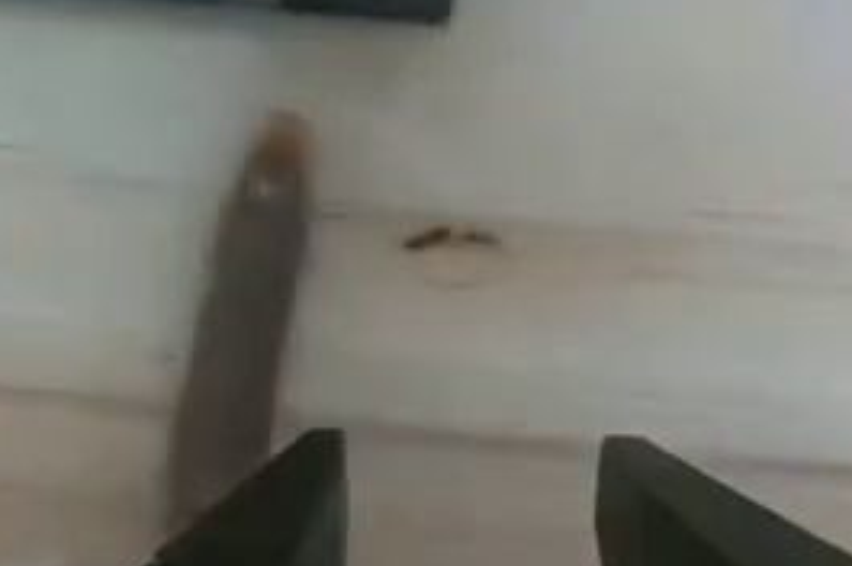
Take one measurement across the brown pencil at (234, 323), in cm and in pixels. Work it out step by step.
True span ~ 1.1 cm
Edge pixels: (198, 317), (286, 334)
Apparent span = sqrt((286 - 198)**2 + (334 - 317)**2) = 90 px
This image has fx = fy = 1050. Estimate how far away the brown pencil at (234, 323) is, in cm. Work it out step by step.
Depth = focal length * true span / apparent span = 1050 * 1.1 / 90 = 12.8 cm
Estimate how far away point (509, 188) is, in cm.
12.2
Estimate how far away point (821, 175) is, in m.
0.122
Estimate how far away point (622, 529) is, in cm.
9.7
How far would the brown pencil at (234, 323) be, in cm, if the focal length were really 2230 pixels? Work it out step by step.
Depth = focal length * true span / apparent span = 2230 * 1.1 / 90 = 27.3 cm
